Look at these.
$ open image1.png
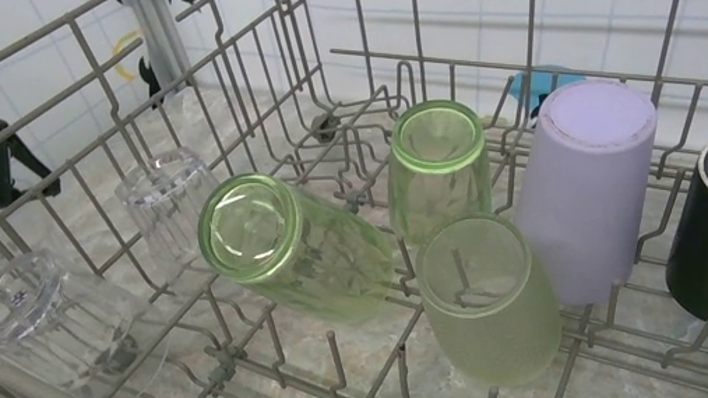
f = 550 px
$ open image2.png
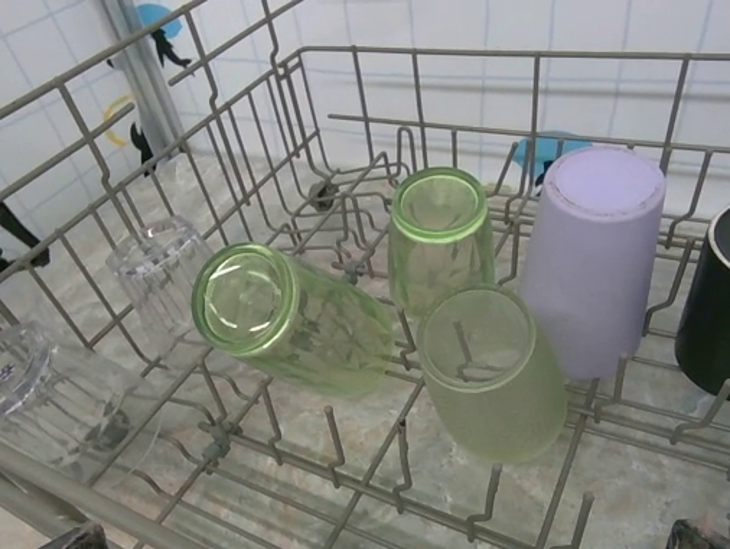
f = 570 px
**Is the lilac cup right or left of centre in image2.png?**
Right

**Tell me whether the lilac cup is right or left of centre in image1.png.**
Right

